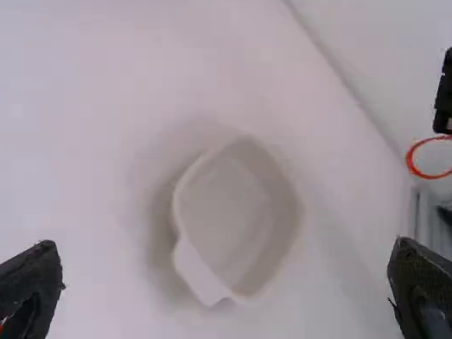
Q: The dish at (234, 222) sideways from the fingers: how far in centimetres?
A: Right by 1.1 centimeters.
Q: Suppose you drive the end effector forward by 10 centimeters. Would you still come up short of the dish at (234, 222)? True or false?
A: True.
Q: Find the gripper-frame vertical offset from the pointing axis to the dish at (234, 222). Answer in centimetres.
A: Down by 18.9 centimeters.
